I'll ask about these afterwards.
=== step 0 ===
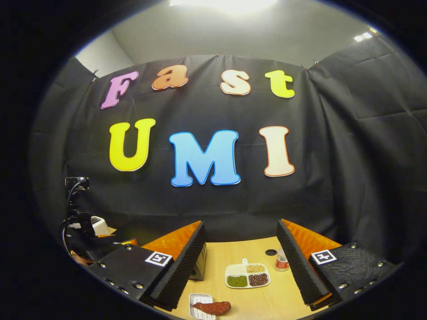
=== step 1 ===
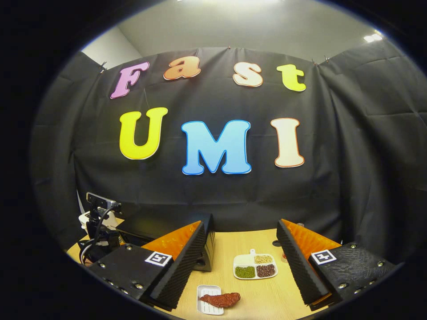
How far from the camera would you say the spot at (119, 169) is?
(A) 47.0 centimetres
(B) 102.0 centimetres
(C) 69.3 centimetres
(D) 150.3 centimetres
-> C
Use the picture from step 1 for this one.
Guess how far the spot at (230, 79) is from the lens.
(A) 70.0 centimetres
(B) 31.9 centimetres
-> A
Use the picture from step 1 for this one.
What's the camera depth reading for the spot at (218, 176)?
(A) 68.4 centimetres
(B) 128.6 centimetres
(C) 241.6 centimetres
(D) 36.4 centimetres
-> A
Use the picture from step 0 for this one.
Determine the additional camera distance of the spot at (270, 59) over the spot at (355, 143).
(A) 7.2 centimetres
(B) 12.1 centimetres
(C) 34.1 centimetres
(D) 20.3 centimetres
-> C
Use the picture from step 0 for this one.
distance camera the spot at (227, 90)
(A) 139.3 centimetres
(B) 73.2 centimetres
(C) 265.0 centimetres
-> B
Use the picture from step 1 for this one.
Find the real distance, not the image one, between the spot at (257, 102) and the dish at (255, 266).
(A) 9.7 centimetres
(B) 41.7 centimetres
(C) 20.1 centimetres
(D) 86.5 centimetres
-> D
